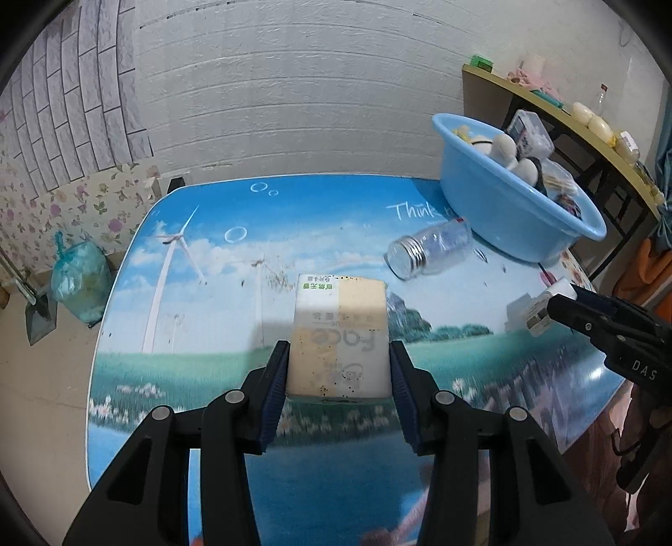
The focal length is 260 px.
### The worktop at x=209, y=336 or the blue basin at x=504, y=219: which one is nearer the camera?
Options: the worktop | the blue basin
the worktop

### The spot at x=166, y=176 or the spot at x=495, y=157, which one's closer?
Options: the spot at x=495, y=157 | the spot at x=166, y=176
the spot at x=495, y=157

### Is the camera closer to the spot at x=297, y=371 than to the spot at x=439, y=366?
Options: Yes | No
Yes

